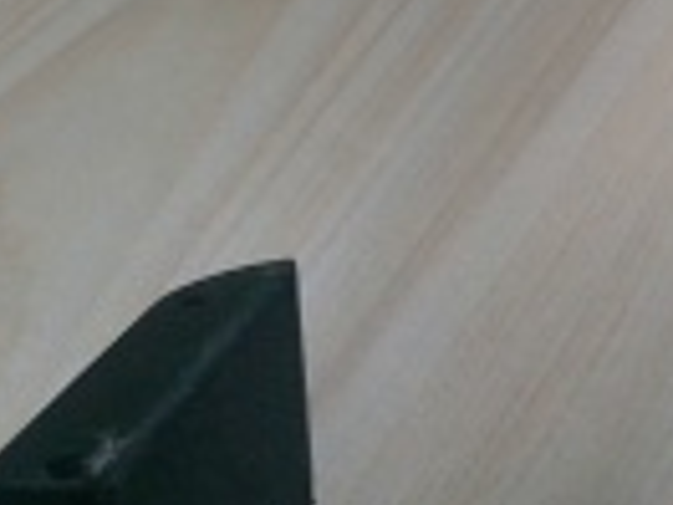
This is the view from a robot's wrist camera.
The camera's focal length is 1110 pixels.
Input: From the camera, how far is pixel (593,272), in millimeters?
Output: About 147 mm.
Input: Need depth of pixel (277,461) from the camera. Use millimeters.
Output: About 95 mm.
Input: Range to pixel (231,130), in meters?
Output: About 0.172 m.
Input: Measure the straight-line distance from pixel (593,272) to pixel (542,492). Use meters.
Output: About 0.031 m.
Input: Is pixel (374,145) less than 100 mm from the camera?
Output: No.
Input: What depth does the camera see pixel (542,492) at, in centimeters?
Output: About 13.3 cm.
